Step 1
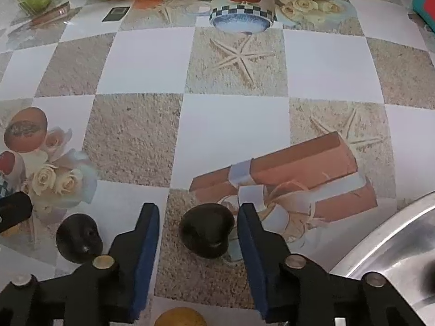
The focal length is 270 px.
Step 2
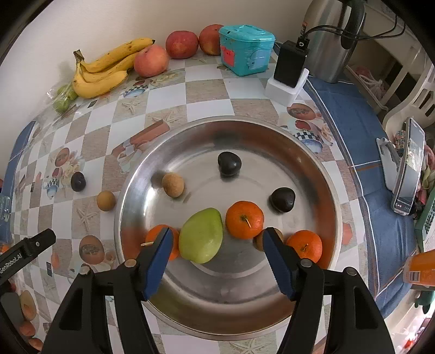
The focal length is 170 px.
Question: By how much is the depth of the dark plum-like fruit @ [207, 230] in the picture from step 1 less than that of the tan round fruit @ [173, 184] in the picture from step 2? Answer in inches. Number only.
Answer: 1.9

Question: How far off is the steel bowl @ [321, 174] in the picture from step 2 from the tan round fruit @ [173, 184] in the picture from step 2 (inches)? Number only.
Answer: 6.3

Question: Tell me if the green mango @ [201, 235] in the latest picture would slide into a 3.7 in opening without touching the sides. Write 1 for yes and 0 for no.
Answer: 1

